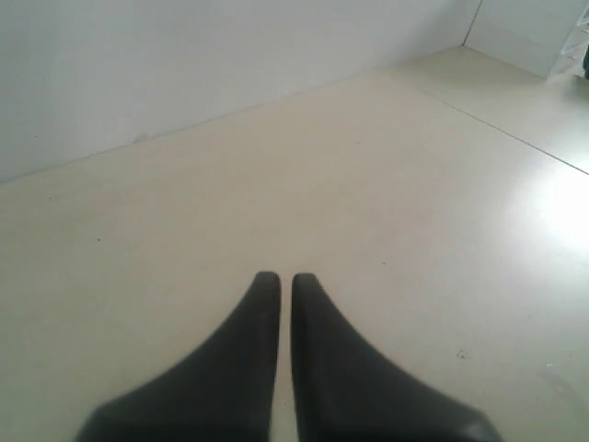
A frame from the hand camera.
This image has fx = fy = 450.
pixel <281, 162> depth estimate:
0.654 m
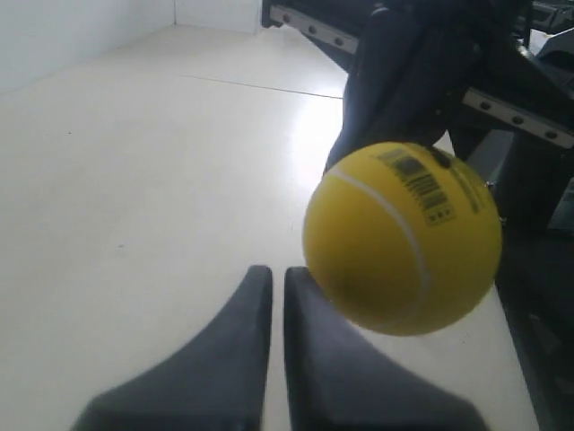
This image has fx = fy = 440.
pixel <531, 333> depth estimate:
0.359 m
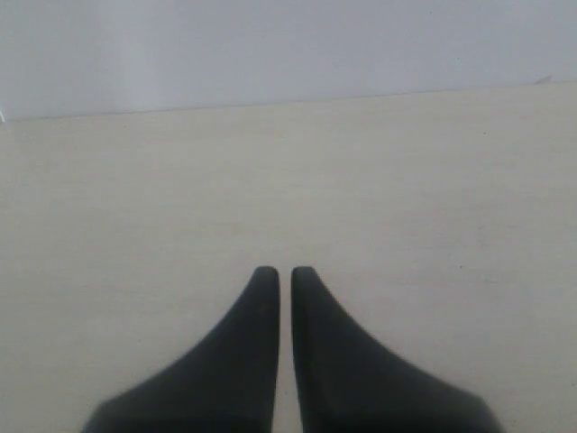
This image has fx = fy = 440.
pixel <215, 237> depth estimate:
0.404 m
